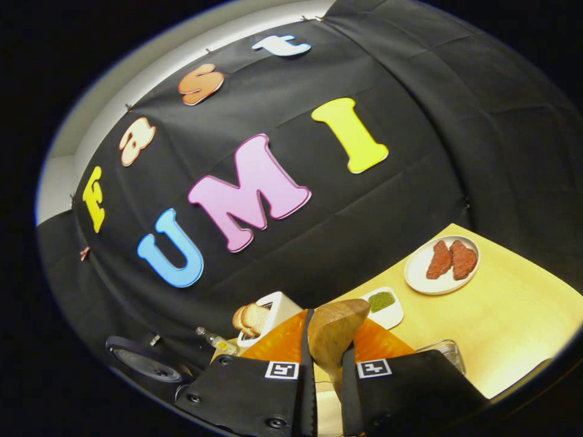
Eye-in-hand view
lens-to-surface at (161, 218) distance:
25.8 in
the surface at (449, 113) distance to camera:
18.2 in
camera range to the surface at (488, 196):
18.9 in
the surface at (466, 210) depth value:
24.1 in
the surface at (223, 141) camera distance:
24.1 in
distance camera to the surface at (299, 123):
23.8 in
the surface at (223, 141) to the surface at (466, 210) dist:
41.4 in
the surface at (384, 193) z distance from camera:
24.5 in
